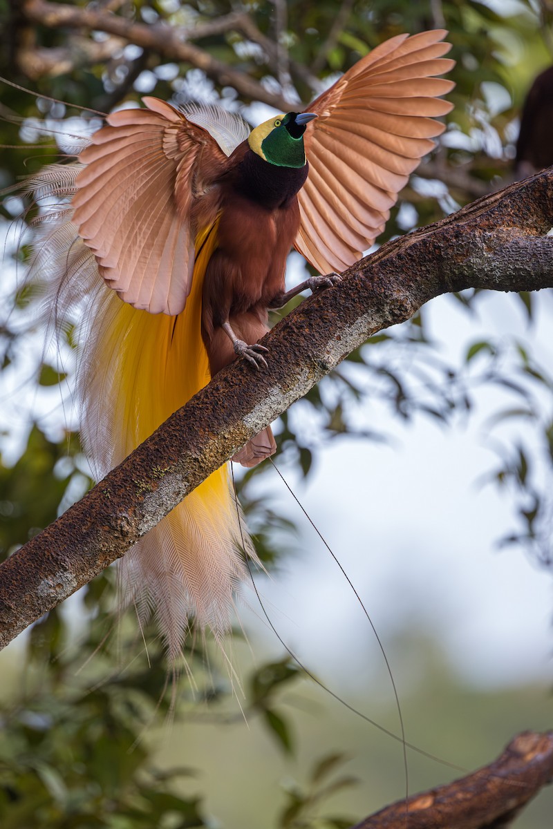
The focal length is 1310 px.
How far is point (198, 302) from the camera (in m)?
1.230
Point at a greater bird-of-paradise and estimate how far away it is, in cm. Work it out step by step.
Pixel: (216, 274)
Endpoints: (131, 597), (399, 36)
Size in the image = √((399 − 131)² + (597 − 36)²) = 622 px
Physical size ≈ 58.0 cm
Depth = focal length × physical size ÷ size in the image = 1310 × 58.0 ÷ 622 = 122.2 cm
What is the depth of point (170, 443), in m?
1.030
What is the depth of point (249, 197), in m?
1.176
